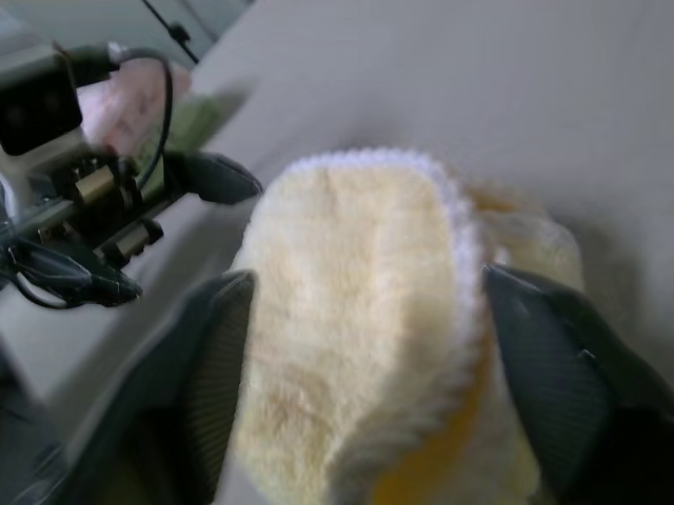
Q: How far does the camera sit from point (609, 300)?
A: 12.9 cm
Q: What's the 3D distance point (609, 300) to point (650, 173)?
A: 5.2 cm
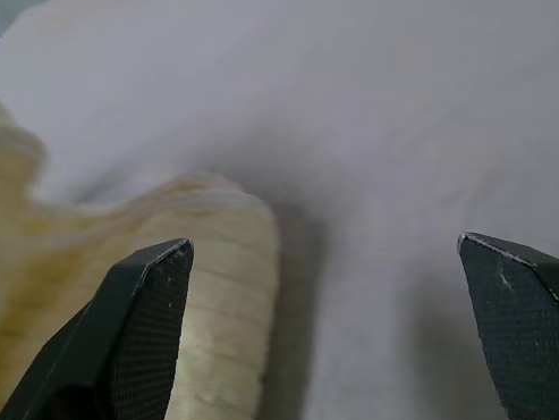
Q: How far does the camera sit from point (355, 148)?
A: 19.3 cm
Q: What's the 3D distance point (355, 148) to point (421, 212)?
A: 4.8 cm
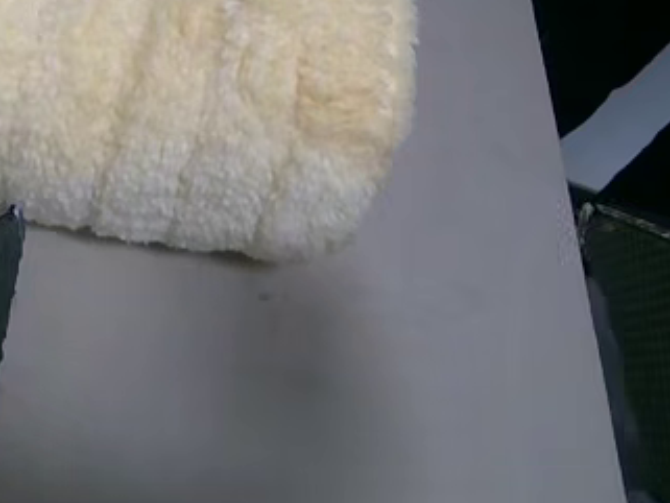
Q: How far does the camera sit from point (178, 312)?
A: 12.7 cm
Q: What's the 3D distance point (495, 180) to point (130, 341)?
A: 9.8 cm
